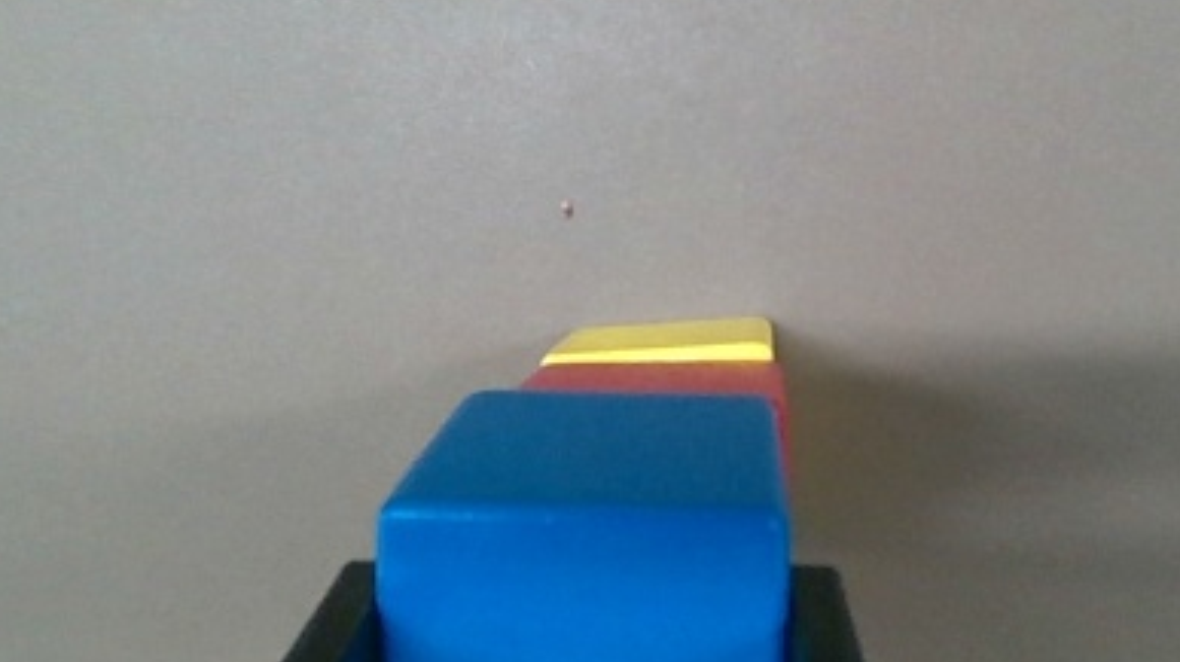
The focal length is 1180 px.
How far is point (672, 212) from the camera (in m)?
0.29
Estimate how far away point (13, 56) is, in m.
0.31
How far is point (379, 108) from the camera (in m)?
0.30
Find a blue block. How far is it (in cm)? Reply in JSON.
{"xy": [583, 547], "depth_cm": 13.6}
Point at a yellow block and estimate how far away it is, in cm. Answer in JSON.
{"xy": [745, 337], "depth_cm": 27.7}
